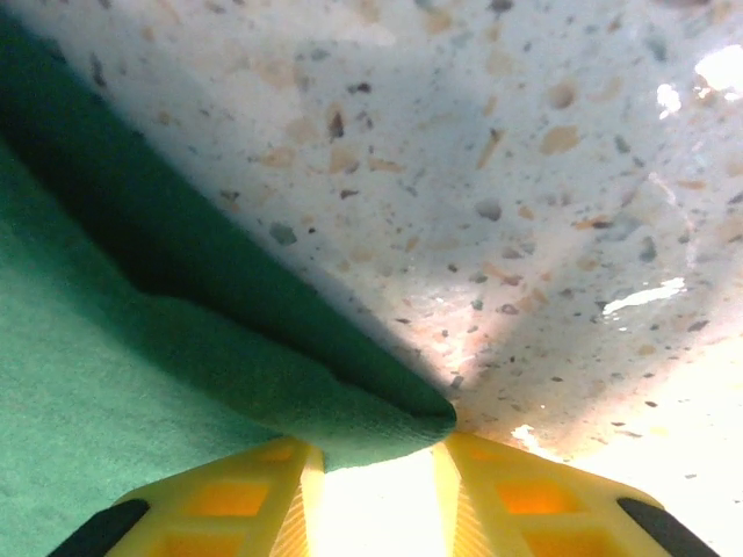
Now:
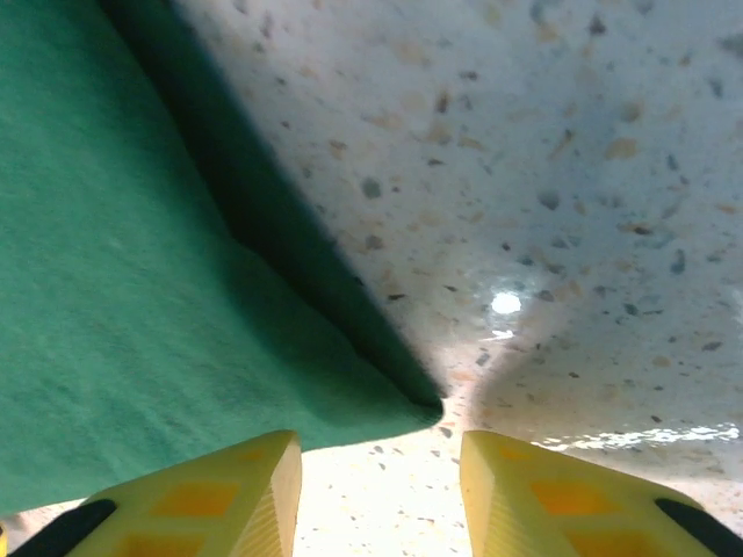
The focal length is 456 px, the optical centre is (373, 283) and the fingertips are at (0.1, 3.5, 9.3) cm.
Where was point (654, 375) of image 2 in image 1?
[641, 364]
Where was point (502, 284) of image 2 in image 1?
[458, 307]
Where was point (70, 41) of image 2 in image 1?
out of view
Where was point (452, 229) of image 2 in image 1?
[387, 260]
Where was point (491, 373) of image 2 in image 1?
[468, 392]
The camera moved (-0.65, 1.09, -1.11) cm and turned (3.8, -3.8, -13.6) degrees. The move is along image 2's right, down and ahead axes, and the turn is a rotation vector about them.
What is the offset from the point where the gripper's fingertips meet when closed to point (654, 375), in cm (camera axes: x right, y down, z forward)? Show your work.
Same point in image 1: (641, 364)
Lens distortion: small
Without the rotation = (641, 364) rotated by (-3.8, 3.8, 13.6) degrees = (656, 468)
Parallax in y = 468 − 375 = 93 px
Pixels from centre = 468 − 283 = 185 px
Depth = (focal length × move down − pixels from centre × move ahead) ÷ parallax = (456 × 1.09 − 185 × (-1.11)) ÷ 93 = (497.04 − (-205.35)) ÷ 93 = 702.39 ÷ 93 = 7.6 cm
Right of the camera = (x − centre x) × depth ÷ focal length = (654 − 373) × 7.6 ÷ 456 = 4.7 cm
Down from the camera = (y − centre y) × depth ÷ focal length = (375 − 283) × 7.6 ÷ 456 = 1.5 cm
From the fingertips = (right, down, depth) − fingertips = (4.7, 1.5, 7.6) − (0.1, 3.5, 9.3) = (4.6, -2.0, -1.7) cm
Would closing now pinch that exact spot? no
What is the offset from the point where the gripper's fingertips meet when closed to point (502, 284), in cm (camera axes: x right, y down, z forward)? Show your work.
Same point in image 1: (458, 307)
Lens distortion: small
Without the rotation = (458, 307) rotated by (-3.8, 3.8, 13.6) degrees = (478, 361)
Parallax in y = 361 − 284 = 77 px
Pixels from centre = 361 − 283 = 78 px
Depth = (focal length × move down − pixels from centre × move ahead) ÷ parallax = (456 × 1.09 − 78 × (-1.11)) ÷ 77 = (497.04 − (-86.58)) ÷ 77 = 583.62 ÷ 77 = 7.6 cm
Right of the camera = (x − centre x) × depth ÷ focal length = (502 − 373) × 7.6 ÷ 456 = 2.1 cm
Down from the camera = (y − centre y) × depth ÷ focal length = (284 − 283) × 7.6 ÷ 456 = 0.0 cm
From the fingertips = (right, down, depth) − fingertips = (2.1, 0.0, 7.6) − (0.1, 3.5, 9.3) = (2.0, -3.5, -1.7) cm
Would closing now pinch that exact spot? no
